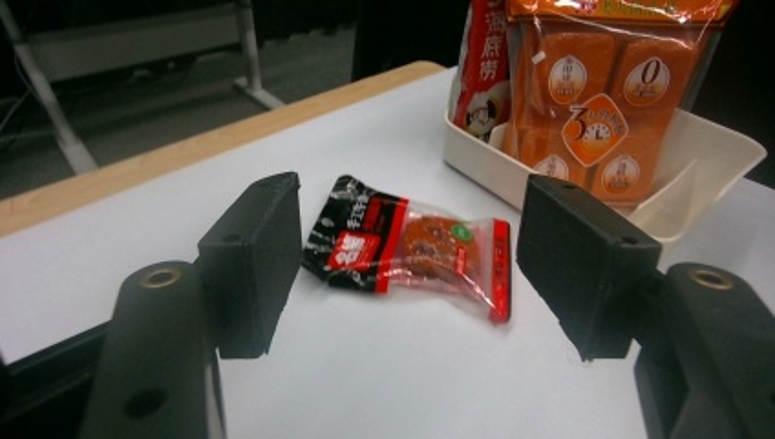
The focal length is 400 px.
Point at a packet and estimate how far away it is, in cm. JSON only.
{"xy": [386, 242], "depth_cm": 30.6}
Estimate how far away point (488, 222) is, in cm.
34.0
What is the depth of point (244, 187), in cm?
36.2
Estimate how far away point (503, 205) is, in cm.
37.6
